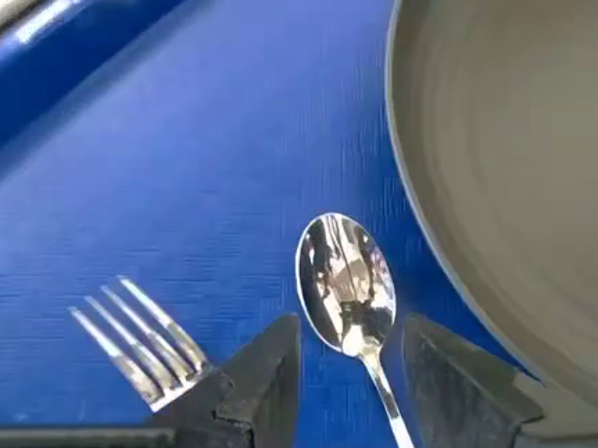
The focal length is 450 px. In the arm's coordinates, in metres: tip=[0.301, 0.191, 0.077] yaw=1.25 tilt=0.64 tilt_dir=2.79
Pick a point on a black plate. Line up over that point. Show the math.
Black plate: at (586, 208)
Where the gripper would land: (333, 354)
Offset right in the picture ~ 0.111 m
Offset up in the picture ~ 0.061 m
Picture right, in the arm's axes = (cos(yaw), sin(yaw)) = (cos(1.25), sin(1.25)) = (0.315, 0.949)
Picture up, in the arm's axes = (-sin(yaw), cos(yaw)) = (-0.949, 0.315)
Move = offset right * picture right + offset up * picture up = 0.111 * (0.315, 0.949) + 0.061 * (-0.949, 0.315) = (-0.023, 0.125) m
Goal = tip + move = (0.301, 0.191) + (-0.023, 0.125) = (0.278, 0.316) m
Length of the move = sqrt((-0.023)**2 + 0.125**2) = 0.127 m
Already lined up (within 0.02 m)? 0.127 >= 0.02, so no
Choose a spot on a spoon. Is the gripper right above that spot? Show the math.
Spoon: at (347, 283)
Where the gripper would land: (333, 354)
Offset right in the picture ~ 0.005 m
Offset up in the picture ~ 0.026 m
Picture right, in the arm's axes = (cos(yaw), sin(yaw)) = (cos(1.25), sin(1.25)) = (0.315, 0.949)
Picture up, in the arm's axes = (-sin(yaw), cos(yaw)) = (-0.949, 0.315)
Move = offset right * picture right + offset up * picture up = 0.005 * (0.315, 0.949) + 0.026 * (-0.949, 0.315) = (-0.023, 0.013) m
Goal = tip + move = (0.301, 0.191) + (-0.023, 0.013) = (0.278, 0.204) m
Length of the move = sqrt((-0.023)**2 + 0.013**2) = 0.026 m
Lined up (within 0.02 m)? 0.026 >= 0.02, so no
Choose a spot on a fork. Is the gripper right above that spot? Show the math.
Fork: at (165, 383)
Where the gripper would land: (333, 354)
Offset right in the picture ~ -0.068 m
Offset up in the picture ~ -0.012 m
Picture right, in the arm's axes = (cos(yaw), sin(yaw)) = (cos(1.25), sin(1.25)) = (0.315, 0.949)
Picture up, in the arm's axes = (-sin(yaw), cos(yaw)) = (-0.949, 0.315)
Move = offset right * picture right + offset up * picture up = -0.068 * (0.315, 0.949) + (-0.012) * (-0.949, 0.315) = (-0.010, -0.068) m
Goal = tip + move = (0.301, 0.191) + (-0.010, -0.068) = (0.291, 0.123) m
Length of the move = sqrt((-0.010)**2 + (-0.068)**2) = 0.069 m
Lined up (within 0.02 m)? 0.069 >= 0.02, so no
